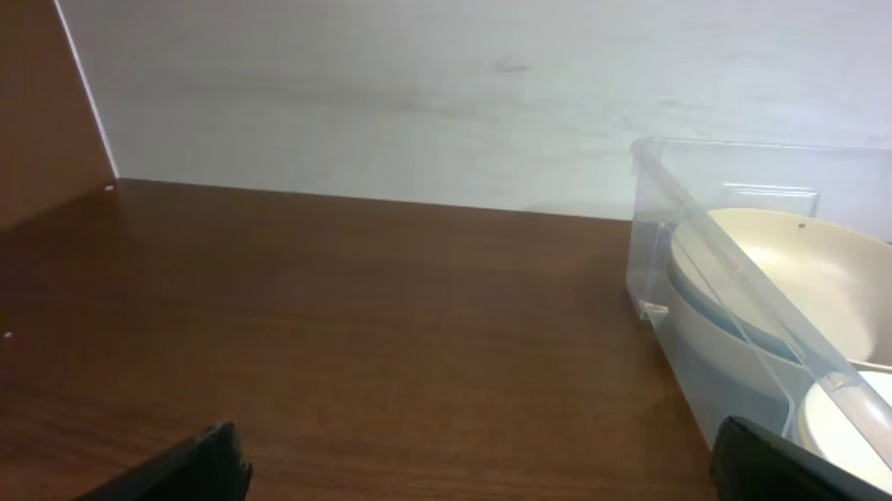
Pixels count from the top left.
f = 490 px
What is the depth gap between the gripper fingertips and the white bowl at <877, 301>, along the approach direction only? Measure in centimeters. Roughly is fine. Approx. 27 cm.
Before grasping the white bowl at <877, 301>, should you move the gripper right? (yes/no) Yes
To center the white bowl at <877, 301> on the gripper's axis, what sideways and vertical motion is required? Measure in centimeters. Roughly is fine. 32 cm to the right, 12 cm down.
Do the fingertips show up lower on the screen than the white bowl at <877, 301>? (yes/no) Yes.
